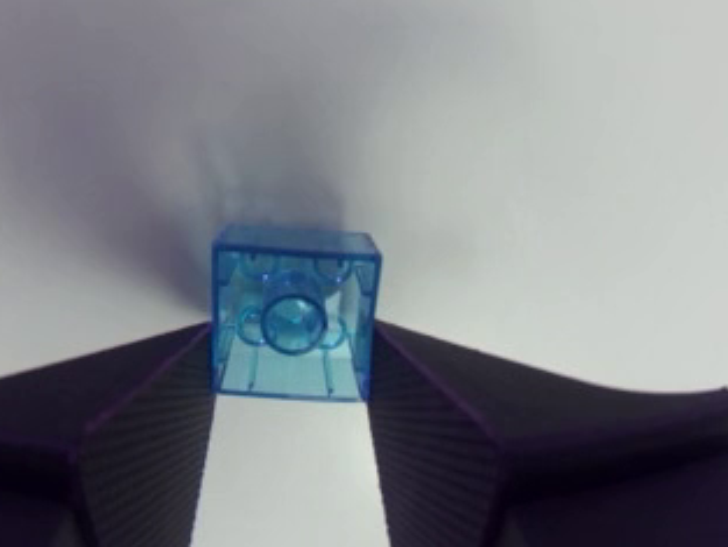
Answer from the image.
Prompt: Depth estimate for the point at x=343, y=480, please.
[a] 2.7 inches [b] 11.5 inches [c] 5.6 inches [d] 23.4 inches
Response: c

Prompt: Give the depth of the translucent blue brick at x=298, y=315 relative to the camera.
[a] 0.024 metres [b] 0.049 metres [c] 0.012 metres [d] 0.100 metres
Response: d

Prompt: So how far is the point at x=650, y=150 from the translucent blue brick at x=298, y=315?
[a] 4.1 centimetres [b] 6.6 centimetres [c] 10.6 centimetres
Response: c

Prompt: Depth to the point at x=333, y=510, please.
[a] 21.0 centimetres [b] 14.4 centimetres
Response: b

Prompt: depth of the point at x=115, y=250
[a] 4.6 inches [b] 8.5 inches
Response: a

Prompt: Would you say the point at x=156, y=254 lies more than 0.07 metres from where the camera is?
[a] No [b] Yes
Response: b

